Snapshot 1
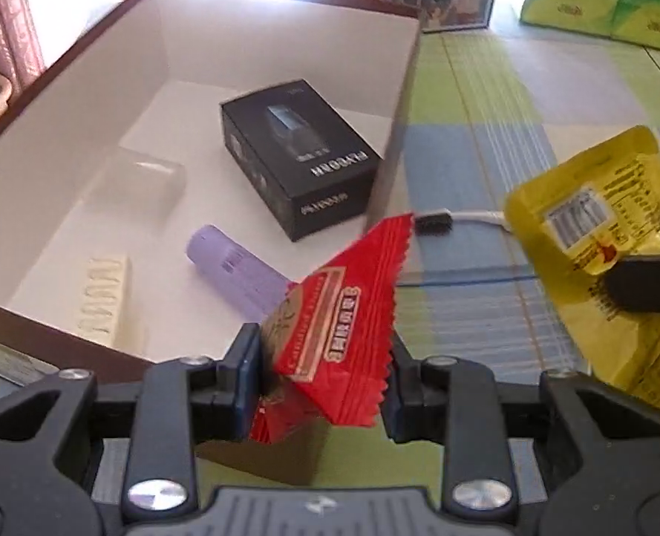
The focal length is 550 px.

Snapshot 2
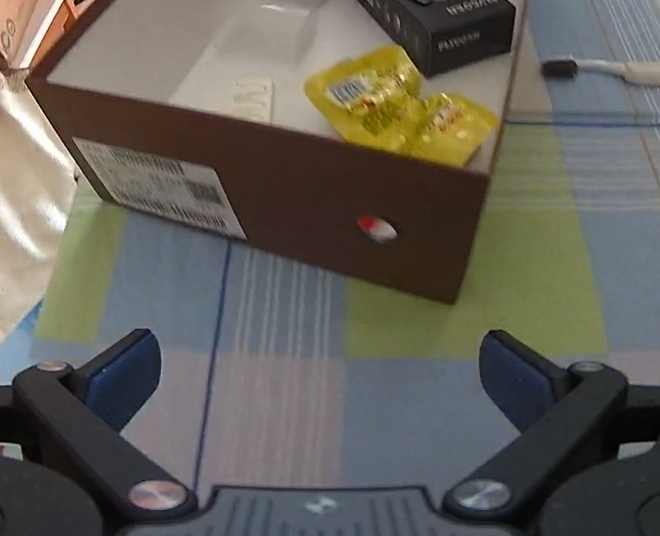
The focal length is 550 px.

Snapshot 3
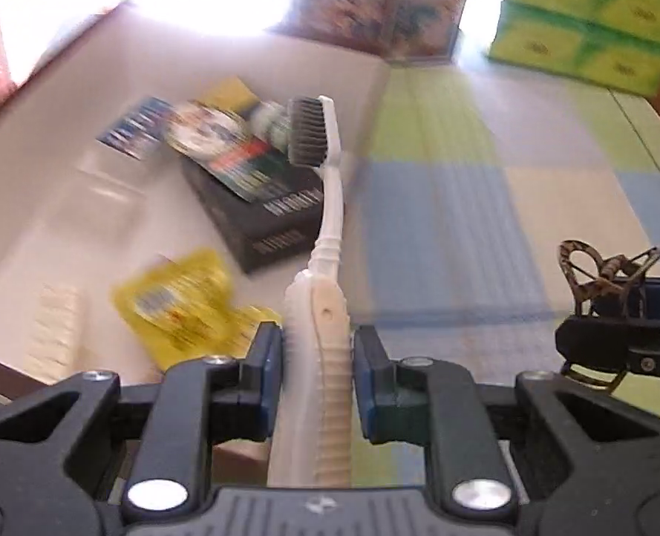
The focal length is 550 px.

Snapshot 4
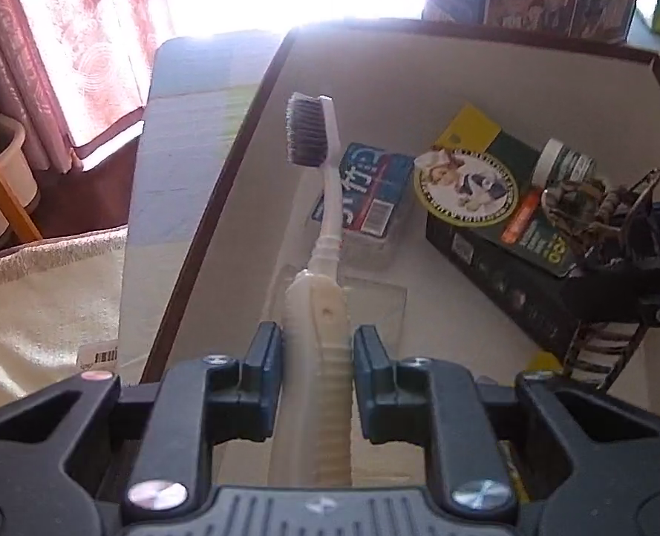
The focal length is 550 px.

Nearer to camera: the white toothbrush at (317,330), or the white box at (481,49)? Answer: white toothbrush
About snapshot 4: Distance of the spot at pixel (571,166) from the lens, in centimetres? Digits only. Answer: 30.0
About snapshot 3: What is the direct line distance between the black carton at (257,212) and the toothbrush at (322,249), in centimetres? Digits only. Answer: 22.5
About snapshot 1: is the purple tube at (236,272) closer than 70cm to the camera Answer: yes
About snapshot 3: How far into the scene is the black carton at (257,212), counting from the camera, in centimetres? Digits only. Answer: 38.7
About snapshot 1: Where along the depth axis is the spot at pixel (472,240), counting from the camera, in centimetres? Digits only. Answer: 41.5
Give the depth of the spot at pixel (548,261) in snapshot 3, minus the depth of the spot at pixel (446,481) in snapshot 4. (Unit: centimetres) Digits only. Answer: 39.1
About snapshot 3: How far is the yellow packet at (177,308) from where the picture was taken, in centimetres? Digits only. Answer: 33.8
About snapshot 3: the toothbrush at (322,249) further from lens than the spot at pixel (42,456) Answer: yes
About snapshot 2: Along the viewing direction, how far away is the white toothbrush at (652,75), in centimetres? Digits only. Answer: 36.8
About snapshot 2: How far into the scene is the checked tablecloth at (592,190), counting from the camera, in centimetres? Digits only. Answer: 33.8
